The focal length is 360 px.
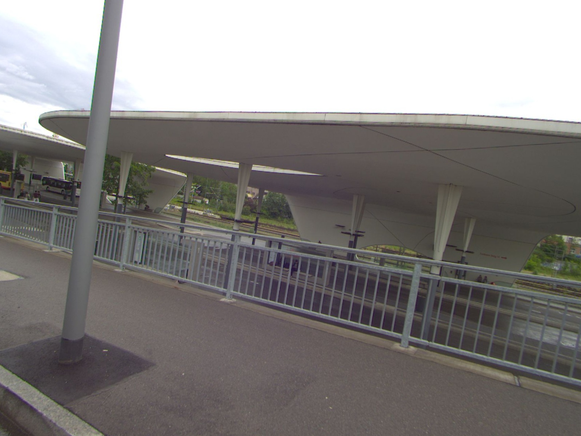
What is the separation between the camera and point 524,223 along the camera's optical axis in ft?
94.9

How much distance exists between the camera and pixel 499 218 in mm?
29217

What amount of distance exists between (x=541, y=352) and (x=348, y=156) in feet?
49.7

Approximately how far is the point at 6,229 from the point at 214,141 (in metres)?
7.54

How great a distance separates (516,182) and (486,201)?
251 inches

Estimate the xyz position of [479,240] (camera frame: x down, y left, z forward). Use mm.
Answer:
(2361, -20511, 40288)

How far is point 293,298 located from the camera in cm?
2138

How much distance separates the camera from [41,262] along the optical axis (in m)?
6.33

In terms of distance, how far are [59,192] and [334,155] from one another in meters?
76.8

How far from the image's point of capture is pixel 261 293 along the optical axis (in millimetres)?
21479

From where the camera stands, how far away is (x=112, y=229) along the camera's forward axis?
3585 cm

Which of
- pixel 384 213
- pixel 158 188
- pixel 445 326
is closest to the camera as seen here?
pixel 445 326

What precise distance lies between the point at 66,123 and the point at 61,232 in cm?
1296

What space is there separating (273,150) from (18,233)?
8234 mm

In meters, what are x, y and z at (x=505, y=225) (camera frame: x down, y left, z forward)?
(0.63, -18.92, 32.86)

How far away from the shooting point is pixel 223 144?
14.0m

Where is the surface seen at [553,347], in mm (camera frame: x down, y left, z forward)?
(6871, -14485, 20513)

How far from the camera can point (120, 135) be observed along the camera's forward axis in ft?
55.2

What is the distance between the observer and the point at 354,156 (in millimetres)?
11857

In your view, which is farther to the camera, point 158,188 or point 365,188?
point 158,188

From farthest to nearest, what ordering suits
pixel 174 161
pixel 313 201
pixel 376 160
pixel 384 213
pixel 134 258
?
1. pixel 313 201
2. pixel 384 213
3. pixel 174 161
4. pixel 376 160
5. pixel 134 258

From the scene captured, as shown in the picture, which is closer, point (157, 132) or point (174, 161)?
point (157, 132)

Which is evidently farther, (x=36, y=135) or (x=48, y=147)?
(x=48, y=147)
